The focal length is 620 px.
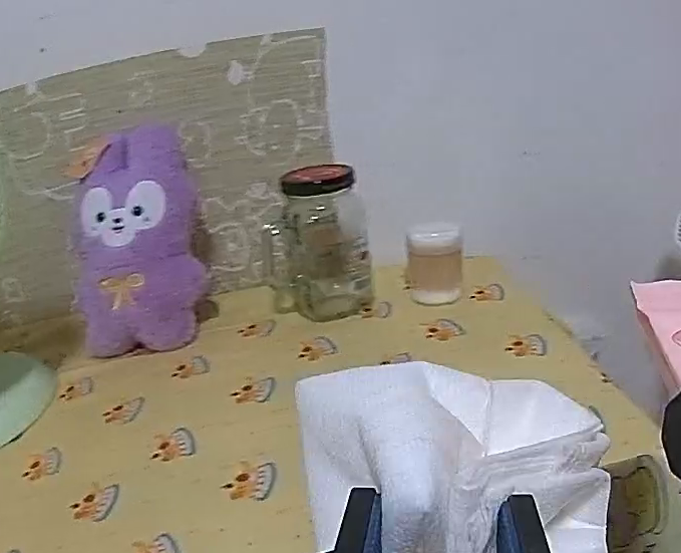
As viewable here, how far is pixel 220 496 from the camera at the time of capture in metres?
0.39

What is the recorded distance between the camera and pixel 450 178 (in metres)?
0.70

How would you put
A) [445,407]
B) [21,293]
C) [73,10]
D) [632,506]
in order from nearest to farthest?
[445,407] < [632,506] < [73,10] < [21,293]

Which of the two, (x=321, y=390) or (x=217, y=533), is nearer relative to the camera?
(x=321, y=390)

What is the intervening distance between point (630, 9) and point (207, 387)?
2.111ft

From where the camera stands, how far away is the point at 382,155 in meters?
0.68

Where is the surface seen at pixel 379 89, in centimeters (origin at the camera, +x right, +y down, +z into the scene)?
(3.8, -20.4, 65.5)

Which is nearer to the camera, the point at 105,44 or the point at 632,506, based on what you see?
the point at 632,506

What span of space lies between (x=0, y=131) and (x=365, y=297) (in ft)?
1.46

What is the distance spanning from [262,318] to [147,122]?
0.801ft

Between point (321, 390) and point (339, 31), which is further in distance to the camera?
point (339, 31)

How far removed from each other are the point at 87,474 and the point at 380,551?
38.6cm

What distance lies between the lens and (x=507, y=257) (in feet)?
2.46

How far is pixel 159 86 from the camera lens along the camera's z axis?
2.022ft

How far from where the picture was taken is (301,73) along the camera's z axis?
2.089 ft

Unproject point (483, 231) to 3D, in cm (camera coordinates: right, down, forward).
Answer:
(17.1, -5.6, 73.1)

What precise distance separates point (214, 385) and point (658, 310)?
43.3 centimetres

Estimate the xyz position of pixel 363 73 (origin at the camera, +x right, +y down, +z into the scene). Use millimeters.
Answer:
(20, -220, 646)

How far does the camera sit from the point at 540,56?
663 millimetres

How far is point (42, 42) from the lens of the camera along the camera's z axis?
573 mm

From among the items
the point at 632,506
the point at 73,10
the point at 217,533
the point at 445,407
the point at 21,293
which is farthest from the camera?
the point at 21,293

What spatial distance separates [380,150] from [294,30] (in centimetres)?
16.5

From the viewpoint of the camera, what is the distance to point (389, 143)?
67.7cm
